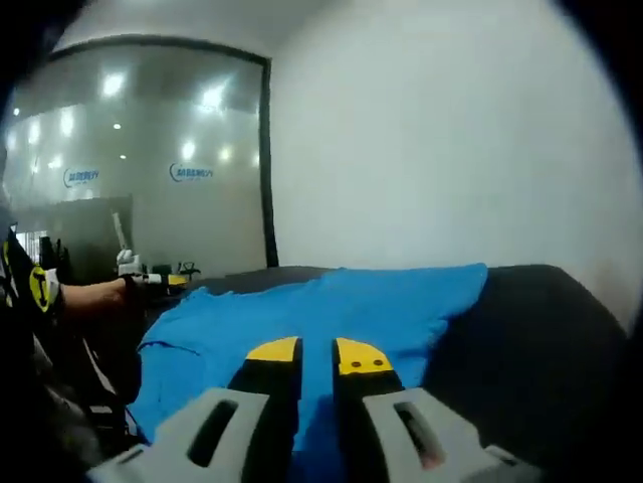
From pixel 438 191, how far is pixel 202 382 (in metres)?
0.673

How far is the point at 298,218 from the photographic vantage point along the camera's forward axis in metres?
1.029

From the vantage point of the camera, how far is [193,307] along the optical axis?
0.372 metres

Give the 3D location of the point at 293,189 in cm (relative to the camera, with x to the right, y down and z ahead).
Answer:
(-13.1, -25.6, 104.1)

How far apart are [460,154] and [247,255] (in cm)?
108.8

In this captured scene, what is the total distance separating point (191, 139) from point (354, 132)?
84.6cm

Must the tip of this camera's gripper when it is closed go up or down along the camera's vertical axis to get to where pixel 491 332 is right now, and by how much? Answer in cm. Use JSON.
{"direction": "down", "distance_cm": 4.4}

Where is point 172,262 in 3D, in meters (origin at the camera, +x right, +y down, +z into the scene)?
(-0.714, 0.103, 0.845)

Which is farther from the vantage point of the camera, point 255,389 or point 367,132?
point 367,132

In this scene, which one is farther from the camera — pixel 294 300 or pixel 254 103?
pixel 254 103

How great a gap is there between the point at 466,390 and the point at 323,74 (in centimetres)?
119.3

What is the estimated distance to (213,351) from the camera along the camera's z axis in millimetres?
200

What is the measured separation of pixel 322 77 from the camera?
83.6cm

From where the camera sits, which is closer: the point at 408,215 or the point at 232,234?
the point at 408,215

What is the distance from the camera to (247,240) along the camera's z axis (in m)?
1.133

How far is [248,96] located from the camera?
112.3 centimetres

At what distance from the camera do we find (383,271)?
60.5 cm

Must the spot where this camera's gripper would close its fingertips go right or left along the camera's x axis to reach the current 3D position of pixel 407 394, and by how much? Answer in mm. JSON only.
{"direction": "right", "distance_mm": 19}

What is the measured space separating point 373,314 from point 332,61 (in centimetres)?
110.7

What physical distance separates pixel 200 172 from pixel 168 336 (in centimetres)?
96.2

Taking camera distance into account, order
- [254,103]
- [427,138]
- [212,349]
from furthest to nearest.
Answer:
[254,103], [427,138], [212,349]

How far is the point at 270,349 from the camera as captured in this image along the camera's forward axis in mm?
92

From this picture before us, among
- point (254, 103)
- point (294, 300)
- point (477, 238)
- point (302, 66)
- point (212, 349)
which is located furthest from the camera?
point (254, 103)

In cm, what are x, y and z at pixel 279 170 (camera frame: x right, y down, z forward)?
(-22.3, -39.0, 112.1)

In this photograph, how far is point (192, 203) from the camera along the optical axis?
921mm

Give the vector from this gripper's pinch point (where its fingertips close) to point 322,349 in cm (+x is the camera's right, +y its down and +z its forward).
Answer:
(-0.9, 5.5, 6.8)

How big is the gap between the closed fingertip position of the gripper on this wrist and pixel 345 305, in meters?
0.207
